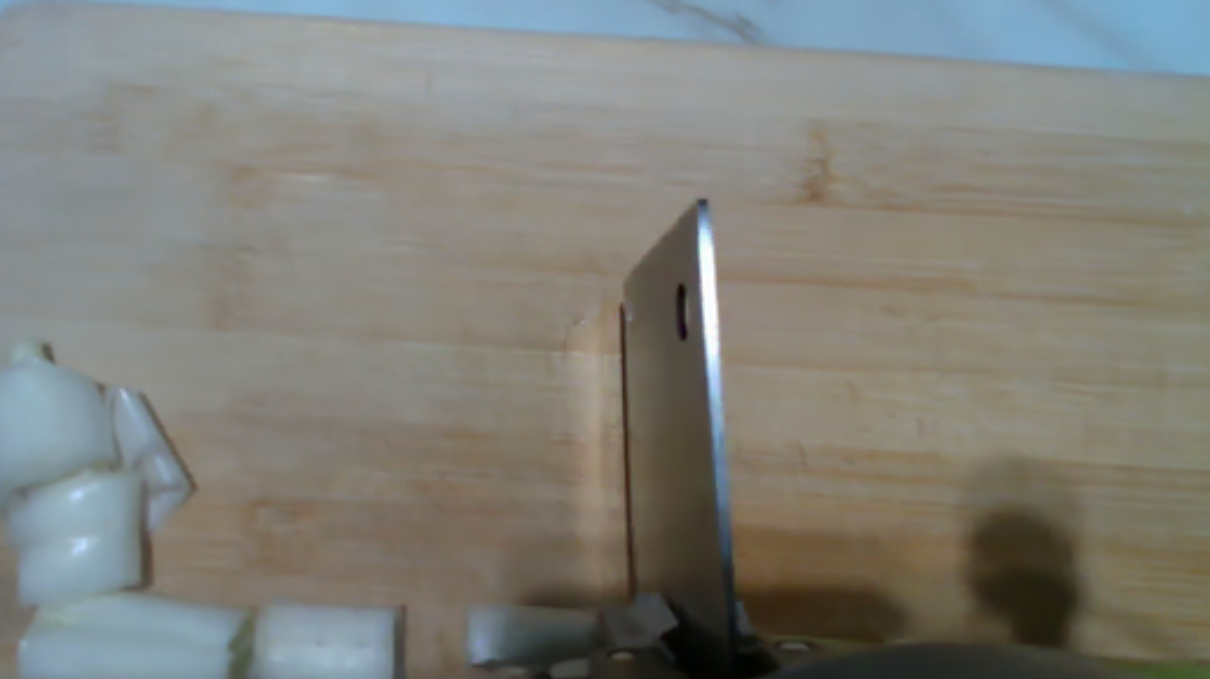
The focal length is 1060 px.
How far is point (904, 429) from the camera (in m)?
0.260
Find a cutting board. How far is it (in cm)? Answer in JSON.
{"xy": [324, 214], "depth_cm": 25.9}
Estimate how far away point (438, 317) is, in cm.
25.9
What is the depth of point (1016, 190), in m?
0.262
